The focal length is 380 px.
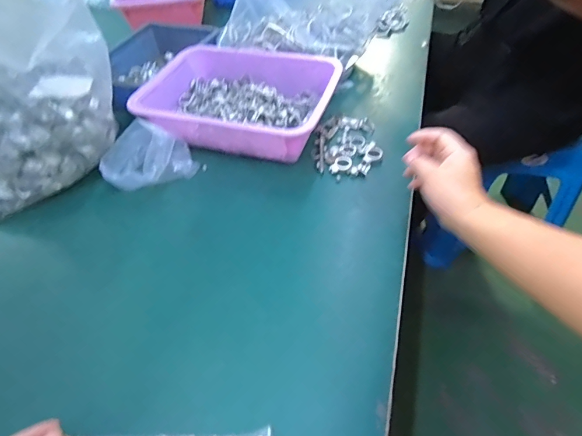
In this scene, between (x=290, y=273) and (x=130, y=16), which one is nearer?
(x=290, y=273)

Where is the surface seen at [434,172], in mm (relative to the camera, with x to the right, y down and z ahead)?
(158, -50, 416)

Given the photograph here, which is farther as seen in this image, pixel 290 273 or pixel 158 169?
pixel 290 273

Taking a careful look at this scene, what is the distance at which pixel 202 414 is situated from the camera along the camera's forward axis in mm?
475

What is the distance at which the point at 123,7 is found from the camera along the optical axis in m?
0.877

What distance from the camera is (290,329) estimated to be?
1.903ft

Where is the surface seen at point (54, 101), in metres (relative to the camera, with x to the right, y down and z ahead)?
(-0.300, -0.148, 0.481)

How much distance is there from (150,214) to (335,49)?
0.432 meters

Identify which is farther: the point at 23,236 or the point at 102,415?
the point at 23,236

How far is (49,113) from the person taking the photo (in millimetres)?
490

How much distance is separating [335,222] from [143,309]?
1.014 ft

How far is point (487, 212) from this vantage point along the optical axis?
0.378m

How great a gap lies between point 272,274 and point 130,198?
24.1 cm

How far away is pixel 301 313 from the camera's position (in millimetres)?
591

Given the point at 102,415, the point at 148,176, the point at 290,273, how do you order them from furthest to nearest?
the point at 290,273
the point at 148,176
the point at 102,415

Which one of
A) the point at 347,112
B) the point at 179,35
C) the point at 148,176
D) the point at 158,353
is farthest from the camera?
the point at 179,35

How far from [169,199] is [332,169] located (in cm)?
24.9

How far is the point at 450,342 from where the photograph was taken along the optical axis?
3.655 feet

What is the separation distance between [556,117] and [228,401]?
0.893 metres

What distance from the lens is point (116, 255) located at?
1.707 ft

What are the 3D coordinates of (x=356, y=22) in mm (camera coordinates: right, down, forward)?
(131, -391, 758)

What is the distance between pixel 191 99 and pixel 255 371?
1.497 feet

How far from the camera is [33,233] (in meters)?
0.520
